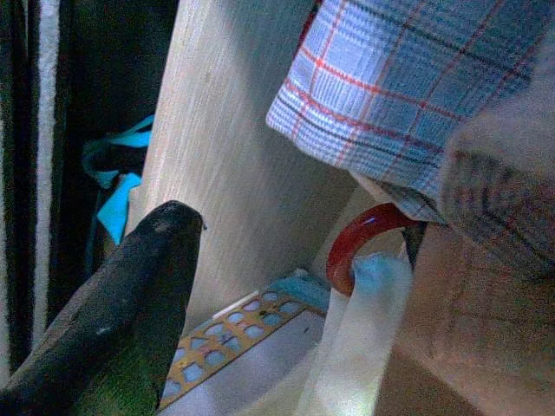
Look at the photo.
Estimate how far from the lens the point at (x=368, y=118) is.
7.0 cm
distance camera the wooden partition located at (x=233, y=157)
39.4 cm
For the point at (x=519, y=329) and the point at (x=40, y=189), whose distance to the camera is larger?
The point at (x=40, y=189)
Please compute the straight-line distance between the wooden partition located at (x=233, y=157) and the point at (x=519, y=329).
34.4 cm
